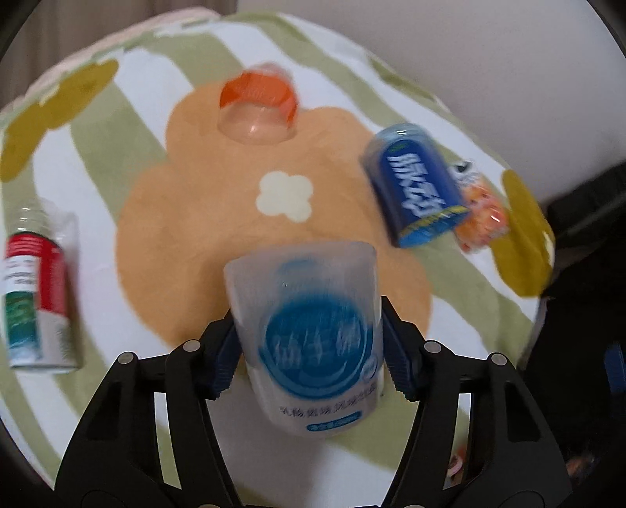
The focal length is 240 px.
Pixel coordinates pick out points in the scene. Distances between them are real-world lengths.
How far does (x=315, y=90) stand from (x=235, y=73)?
91 millimetres

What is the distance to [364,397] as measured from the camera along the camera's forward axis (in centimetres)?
8.2

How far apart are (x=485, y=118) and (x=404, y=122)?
0.337 meters

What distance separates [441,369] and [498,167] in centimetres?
36.8

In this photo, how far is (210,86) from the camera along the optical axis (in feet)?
0.633

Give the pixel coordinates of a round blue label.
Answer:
(313, 344)

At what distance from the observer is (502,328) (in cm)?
18.5

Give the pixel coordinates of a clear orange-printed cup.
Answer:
[259, 104]

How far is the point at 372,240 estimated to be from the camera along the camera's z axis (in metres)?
0.177

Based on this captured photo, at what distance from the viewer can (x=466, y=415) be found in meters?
0.140

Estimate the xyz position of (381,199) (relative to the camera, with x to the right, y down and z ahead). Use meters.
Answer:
(0.054, -0.034, 0.185)

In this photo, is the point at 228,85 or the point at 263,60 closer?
the point at 228,85

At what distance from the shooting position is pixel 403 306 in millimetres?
163

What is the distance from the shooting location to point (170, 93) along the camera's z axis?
17.7cm

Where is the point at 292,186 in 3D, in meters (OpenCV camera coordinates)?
(-0.016, -0.043, 0.184)

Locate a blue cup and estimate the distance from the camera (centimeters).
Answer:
[414, 187], 15.4 centimeters

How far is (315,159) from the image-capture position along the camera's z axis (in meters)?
0.197

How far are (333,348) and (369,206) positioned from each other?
0.132 meters

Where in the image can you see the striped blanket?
[352, 469]

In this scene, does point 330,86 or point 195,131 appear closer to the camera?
point 195,131

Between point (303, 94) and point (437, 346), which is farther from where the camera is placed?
point (303, 94)
